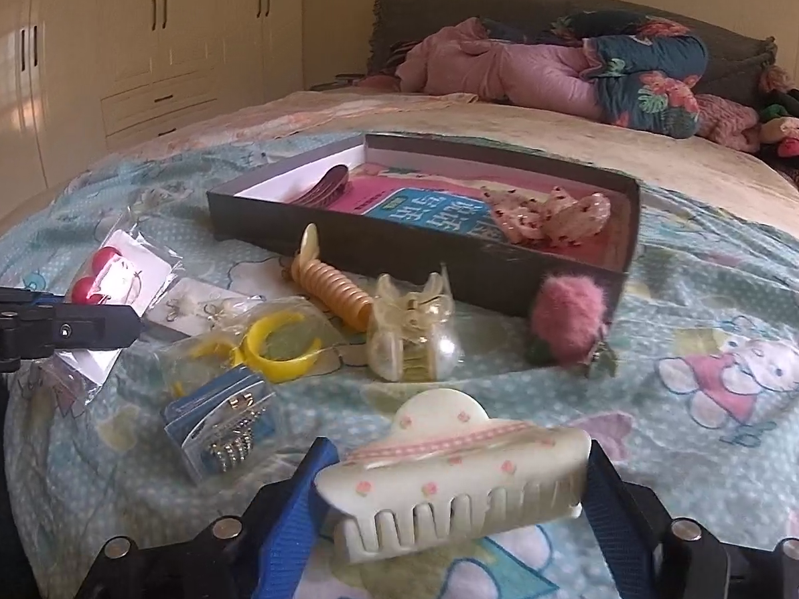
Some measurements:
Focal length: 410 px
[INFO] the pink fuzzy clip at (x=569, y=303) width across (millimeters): 31
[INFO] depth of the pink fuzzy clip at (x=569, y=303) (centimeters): 16.2
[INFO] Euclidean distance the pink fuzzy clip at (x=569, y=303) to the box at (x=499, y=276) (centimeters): 4.6
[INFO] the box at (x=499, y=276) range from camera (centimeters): 19.8
